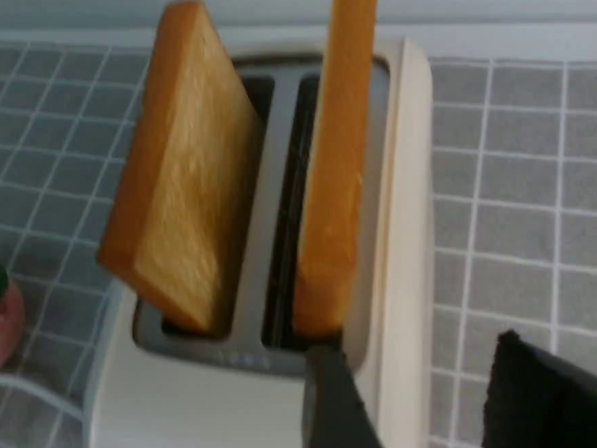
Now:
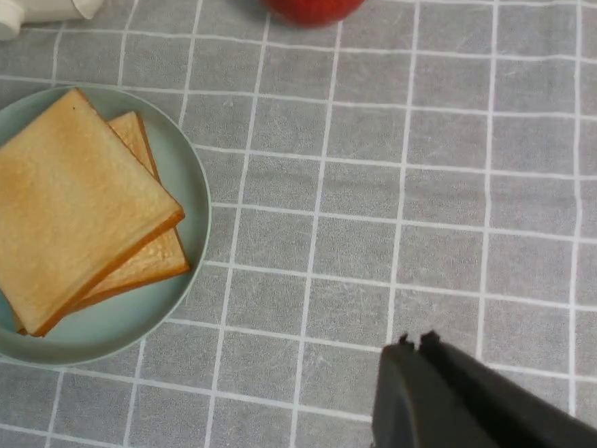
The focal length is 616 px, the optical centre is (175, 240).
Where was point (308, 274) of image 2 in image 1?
out of view
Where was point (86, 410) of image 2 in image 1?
out of view
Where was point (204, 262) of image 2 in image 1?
out of view
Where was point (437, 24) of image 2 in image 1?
out of view
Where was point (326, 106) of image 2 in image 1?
out of view
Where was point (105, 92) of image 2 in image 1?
out of view
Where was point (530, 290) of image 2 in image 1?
out of view
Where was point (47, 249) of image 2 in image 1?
out of view
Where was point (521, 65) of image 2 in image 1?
out of view
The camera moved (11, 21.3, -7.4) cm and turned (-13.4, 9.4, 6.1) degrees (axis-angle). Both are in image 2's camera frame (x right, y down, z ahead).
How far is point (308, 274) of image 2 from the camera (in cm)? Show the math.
In image 1: out of view, so can't triangulate
Depth by eye: about 37.3 cm
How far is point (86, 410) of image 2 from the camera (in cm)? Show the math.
In image 1: out of view, so can't triangulate
Depth by eye: about 37.6 cm
